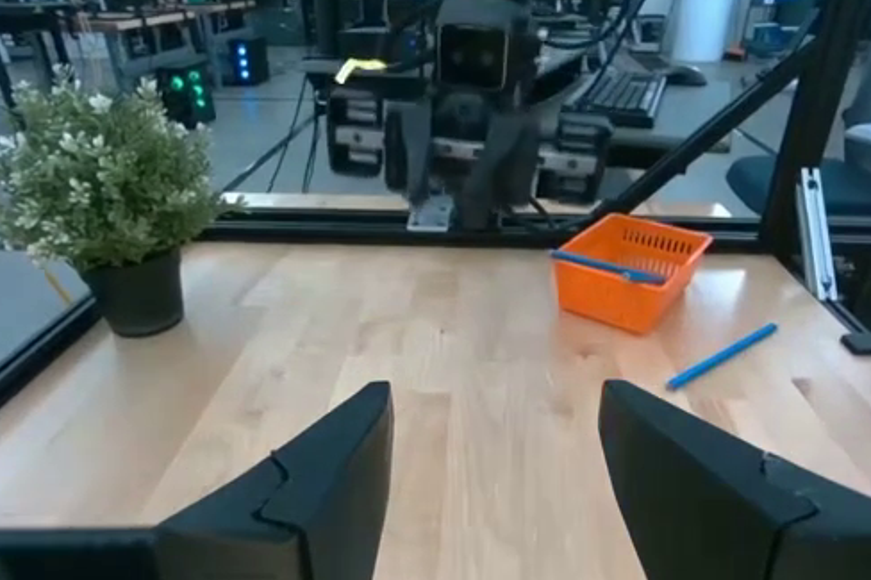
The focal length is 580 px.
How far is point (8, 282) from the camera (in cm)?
244.0
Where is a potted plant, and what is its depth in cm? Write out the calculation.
Pixel: (100, 168)
Edges: (55, 260), (165, 117)
Span in pixels = √((165 - 55)² + (260 - 117)²) = 180 px
Real span ≈ 13.8 cm
Distance from the camera = focal length × real span / span in pixels = 580 × 13.8 / 180 = 44.5 cm
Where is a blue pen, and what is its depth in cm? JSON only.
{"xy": [723, 356], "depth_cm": 50.1}
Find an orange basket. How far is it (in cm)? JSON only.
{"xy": [636, 243], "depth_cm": 65.6}
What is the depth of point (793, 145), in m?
0.63
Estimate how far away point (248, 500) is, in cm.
6.3
